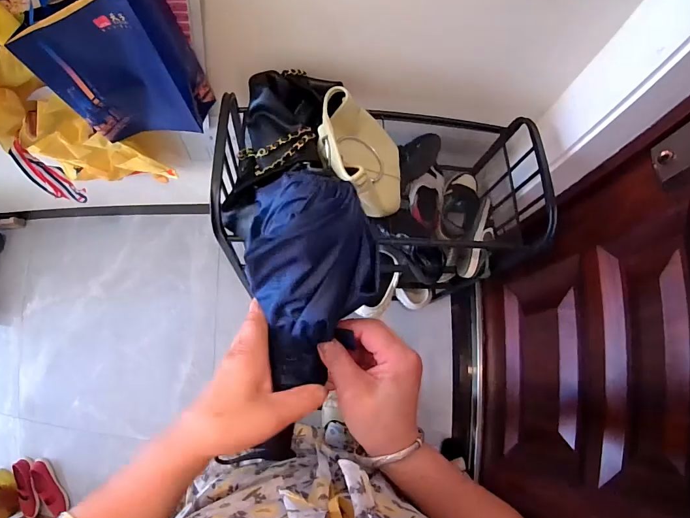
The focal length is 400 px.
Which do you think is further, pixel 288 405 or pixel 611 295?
pixel 611 295

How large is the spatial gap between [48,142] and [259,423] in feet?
2.90

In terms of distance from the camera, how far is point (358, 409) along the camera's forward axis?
0.28 m

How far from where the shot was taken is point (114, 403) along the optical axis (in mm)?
1170

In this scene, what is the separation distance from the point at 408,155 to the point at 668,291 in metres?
0.63

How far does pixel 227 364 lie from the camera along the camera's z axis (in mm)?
277

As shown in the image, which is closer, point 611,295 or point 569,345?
point 611,295

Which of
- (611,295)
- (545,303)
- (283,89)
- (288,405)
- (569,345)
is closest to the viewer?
(288,405)

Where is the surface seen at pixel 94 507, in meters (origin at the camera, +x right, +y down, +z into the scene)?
(-0.188, 0.189, 0.217)

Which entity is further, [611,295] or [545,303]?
[545,303]

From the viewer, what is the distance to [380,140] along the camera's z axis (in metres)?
0.69

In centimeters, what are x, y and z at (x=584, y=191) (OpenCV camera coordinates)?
(58.3, -16.8, 83.6)

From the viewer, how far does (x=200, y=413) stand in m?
0.25

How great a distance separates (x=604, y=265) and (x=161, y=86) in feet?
3.19

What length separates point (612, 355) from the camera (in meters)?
0.71

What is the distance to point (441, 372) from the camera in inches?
52.01

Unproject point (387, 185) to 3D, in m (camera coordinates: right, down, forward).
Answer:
(0.074, -0.127, 0.683)

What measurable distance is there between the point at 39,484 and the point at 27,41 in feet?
4.66

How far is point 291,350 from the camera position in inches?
12.30

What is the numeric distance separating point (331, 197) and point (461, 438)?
1284 millimetres

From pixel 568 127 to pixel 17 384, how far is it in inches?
75.66

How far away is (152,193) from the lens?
108.9 centimetres

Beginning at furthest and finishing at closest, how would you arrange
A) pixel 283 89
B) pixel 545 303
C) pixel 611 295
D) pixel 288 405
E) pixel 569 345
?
pixel 545 303
pixel 569 345
pixel 611 295
pixel 283 89
pixel 288 405
